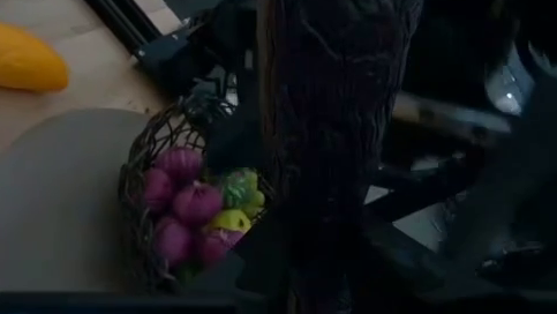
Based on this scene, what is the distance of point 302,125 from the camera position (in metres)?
0.080

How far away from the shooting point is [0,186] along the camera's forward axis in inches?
12.99

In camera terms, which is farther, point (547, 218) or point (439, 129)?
point (439, 129)

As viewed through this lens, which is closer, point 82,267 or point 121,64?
point 82,267

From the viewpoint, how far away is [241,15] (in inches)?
18.58

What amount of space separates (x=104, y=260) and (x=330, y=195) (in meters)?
0.353

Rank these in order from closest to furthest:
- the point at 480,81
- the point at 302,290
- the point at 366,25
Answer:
the point at 366,25 → the point at 302,290 → the point at 480,81

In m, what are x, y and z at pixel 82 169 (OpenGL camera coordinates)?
(-0.209, -0.013, -0.400)

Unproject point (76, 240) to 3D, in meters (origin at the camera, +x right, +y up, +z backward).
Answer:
(-0.194, -0.081, -0.361)

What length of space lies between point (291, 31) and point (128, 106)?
474 millimetres

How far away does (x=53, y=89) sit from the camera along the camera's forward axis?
15.68 inches

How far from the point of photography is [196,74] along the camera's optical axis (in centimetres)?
56.4

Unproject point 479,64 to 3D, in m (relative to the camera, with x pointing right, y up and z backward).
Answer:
(0.081, 0.038, -0.149)

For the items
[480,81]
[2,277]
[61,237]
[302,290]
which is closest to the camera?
[302,290]

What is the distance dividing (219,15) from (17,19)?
232 millimetres

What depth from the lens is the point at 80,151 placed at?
1.338 ft

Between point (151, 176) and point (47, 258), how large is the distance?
11.5 centimetres

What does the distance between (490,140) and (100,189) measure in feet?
1.258

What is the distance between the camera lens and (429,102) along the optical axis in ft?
0.501

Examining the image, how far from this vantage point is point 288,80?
7.5 cm

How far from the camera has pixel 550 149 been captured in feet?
0.374

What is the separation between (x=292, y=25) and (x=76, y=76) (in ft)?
1.518
